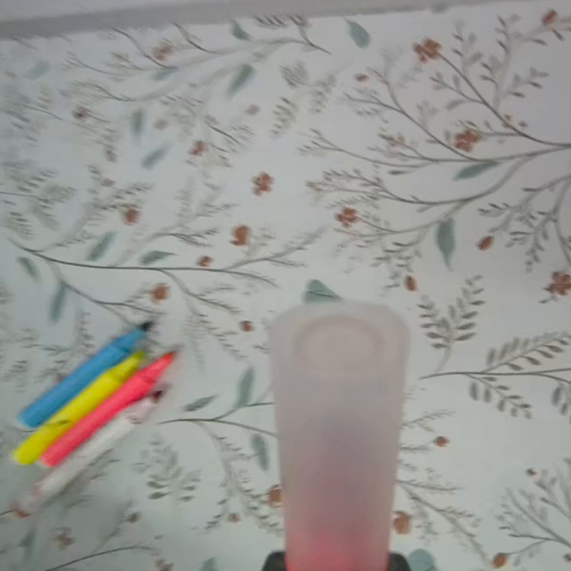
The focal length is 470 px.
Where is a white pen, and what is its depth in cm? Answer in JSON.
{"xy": [49, 485], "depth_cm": 32.5}
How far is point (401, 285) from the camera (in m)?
0.30
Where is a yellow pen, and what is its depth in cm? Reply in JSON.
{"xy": [105, 385], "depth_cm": 33.2}
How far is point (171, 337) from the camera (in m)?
0.34
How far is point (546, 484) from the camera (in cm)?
24.5
